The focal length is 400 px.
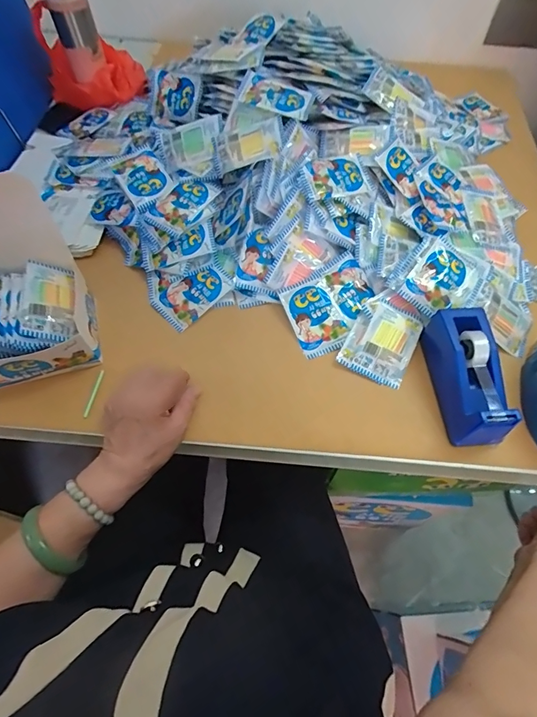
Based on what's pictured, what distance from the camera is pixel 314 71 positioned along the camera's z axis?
23.22 inches

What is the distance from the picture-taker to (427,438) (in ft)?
1.54

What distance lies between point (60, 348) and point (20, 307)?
0.06 m

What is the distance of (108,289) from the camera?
1.891 feet

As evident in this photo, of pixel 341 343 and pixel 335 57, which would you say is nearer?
pixel 341 343

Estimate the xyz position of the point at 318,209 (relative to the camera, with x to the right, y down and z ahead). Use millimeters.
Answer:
(69, -203, 538)

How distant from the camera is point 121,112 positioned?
0.72m

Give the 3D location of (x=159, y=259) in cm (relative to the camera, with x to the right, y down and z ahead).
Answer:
(-14.9, -13.7, 55.3)

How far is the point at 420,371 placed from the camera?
498mm

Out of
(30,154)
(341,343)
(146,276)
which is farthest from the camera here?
(30,154)

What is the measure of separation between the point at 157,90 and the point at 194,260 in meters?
0.33

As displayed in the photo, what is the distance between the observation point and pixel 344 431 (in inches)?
19.35

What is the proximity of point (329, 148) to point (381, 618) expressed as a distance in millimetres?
908

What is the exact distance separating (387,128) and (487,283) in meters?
0.27

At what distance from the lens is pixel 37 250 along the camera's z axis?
1.663 ft

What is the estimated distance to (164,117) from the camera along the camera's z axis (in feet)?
2.13

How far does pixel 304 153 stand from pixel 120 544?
63.1 cm

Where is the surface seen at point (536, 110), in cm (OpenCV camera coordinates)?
(64.9, -60.1, 92.7)

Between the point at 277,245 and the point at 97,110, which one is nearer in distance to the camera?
the point at 277,245

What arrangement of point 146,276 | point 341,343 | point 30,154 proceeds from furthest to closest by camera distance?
point 30,154 > point 146,276 > point 341,343

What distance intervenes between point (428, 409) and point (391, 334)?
10.3 cm

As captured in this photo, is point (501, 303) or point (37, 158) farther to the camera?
point (37, 158)

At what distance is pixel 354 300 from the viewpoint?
53.2cm
